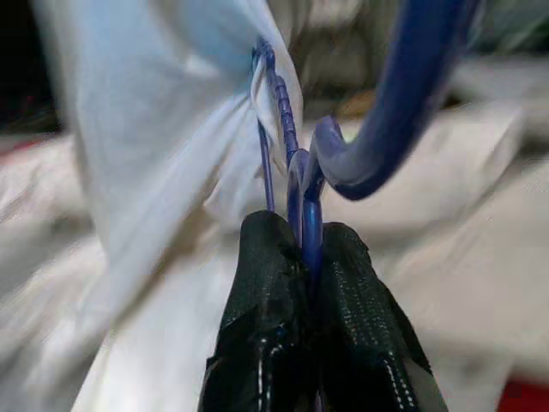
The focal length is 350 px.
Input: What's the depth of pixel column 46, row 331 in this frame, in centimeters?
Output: Roughly 29.6 cm
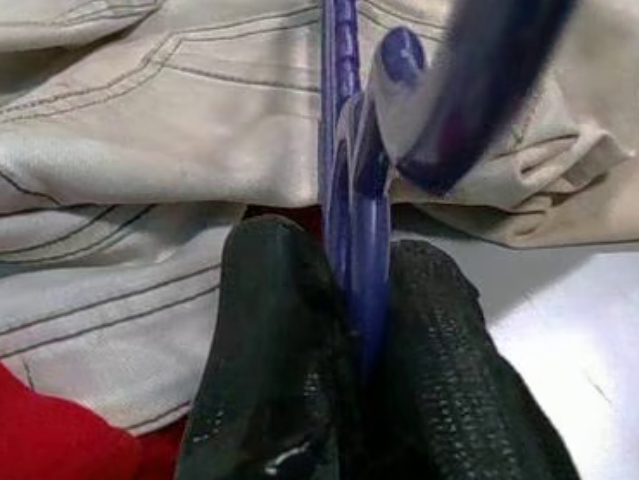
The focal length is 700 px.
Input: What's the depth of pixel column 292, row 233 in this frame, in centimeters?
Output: Roughly 8.4 cm
